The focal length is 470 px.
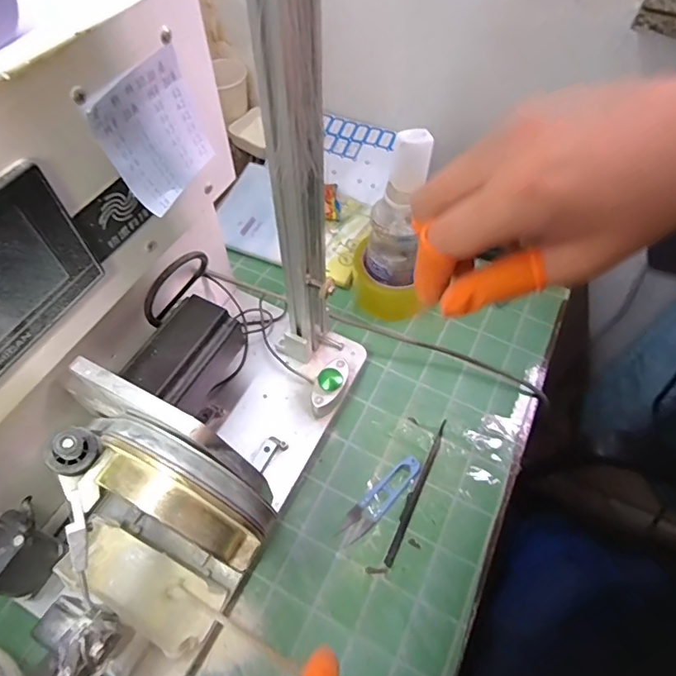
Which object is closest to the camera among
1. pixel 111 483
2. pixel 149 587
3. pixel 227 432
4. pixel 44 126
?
pixel 44 126

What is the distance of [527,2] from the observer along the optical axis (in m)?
0.474

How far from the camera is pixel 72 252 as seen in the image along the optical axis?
27.2 centimetres

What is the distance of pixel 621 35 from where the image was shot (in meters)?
0.449

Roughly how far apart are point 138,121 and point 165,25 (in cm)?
5.6

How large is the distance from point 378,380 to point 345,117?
1.306 ft

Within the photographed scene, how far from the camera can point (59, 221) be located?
0.841 feet

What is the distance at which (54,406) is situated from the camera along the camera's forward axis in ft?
1.187

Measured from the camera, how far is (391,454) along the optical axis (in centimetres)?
47.3

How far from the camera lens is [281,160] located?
0.300 metres

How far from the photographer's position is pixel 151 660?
357mm

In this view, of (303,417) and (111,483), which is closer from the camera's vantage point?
(111,483)

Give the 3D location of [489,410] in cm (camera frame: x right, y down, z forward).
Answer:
(16.1, 7.7, 49.9)

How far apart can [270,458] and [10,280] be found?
0.268 m

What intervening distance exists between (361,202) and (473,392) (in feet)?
1.000

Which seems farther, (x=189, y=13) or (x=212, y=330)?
(x=212, y=330)

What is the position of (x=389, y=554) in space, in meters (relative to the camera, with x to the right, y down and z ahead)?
(0.046, 0.192, 0.419)

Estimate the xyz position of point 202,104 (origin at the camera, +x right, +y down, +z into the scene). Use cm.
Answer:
(-9.3, -15.9, 32.3)

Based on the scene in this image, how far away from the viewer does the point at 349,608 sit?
1.323 ft

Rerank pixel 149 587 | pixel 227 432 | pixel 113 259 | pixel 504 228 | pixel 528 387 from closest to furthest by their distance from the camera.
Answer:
pixel 504 228 < pixel 113 259 < pixel 149 587 < pixel 227 432 < pixel 528 387

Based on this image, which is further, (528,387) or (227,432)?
(528,387)

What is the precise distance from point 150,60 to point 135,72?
13mm

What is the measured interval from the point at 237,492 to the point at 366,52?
1.835ft
